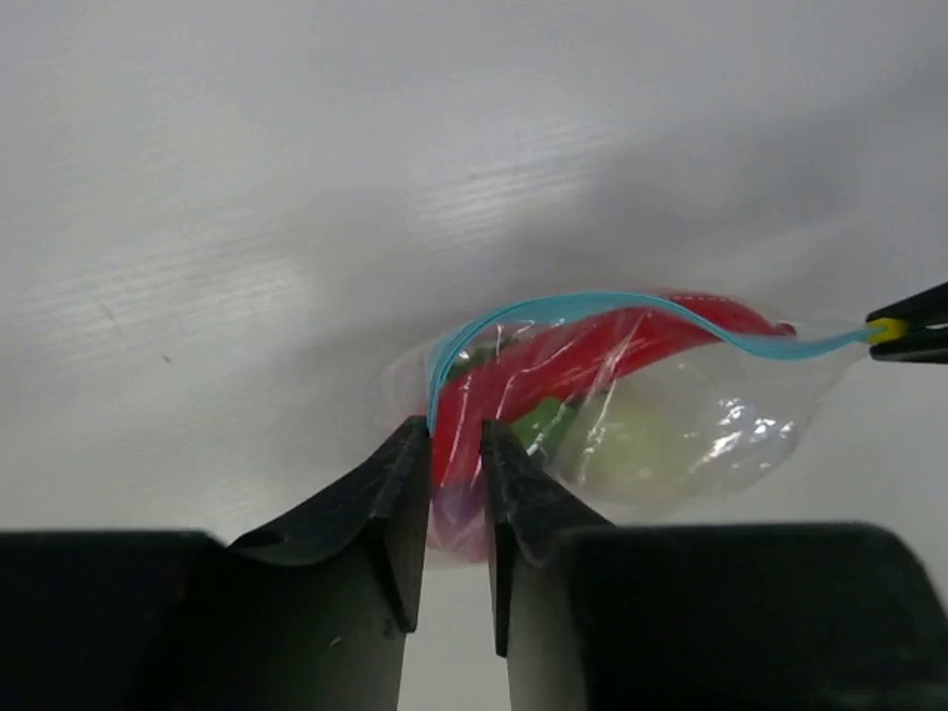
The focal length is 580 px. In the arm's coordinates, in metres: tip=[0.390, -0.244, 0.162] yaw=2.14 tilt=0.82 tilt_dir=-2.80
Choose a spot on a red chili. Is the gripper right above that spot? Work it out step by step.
Red chili: at (571, 362)
Spot straight below the gripper: (397, 370)
Gap right in the picture: about 0.064 m
Gap up in the picture: about 0.008 m
Picture right, in the arm's axes = (cos(yaw), sin(yaw)) = (cos(2.14), sin(2.14)) = (-0.539, 0.842)
Picture up, in the arm's axes = (-sin(yaw), cos(yaw)) = (-0.842, -0.539)
Move = gap right * picture right + gap up * picture up = 0.064 * (-0.539, 0.842) + 0.008 * (-0.842, -0.539) = (-0.041, 0.050) m
Target = tip + move = (0.390, -0.244) + (-0.041, 0.050) = (0.349, -0.194) m
Distance to move = sqrt((-0.041)^2 + 0.050^2) = 0.065 m
Lined up (within 0.02 m)? 0.065 >= 0.02, so no
